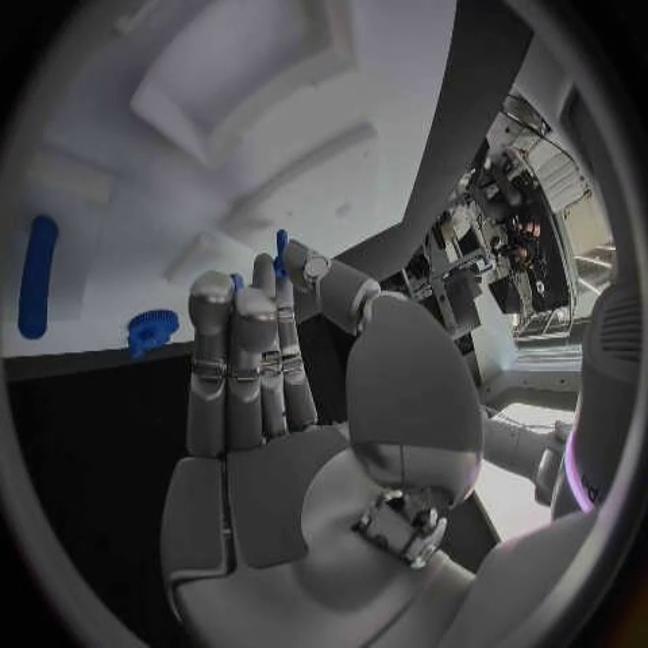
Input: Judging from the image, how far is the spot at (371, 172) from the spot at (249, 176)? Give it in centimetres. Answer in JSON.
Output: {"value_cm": 9.5}
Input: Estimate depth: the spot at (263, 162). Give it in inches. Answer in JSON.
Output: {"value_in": 3.4}
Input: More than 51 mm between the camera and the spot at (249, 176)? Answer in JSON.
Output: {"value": true}
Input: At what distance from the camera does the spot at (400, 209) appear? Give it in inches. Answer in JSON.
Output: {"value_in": 8.2}
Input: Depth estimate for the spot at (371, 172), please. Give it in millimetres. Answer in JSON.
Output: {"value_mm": 125}
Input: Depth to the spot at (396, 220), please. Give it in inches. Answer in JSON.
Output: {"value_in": 9.1}
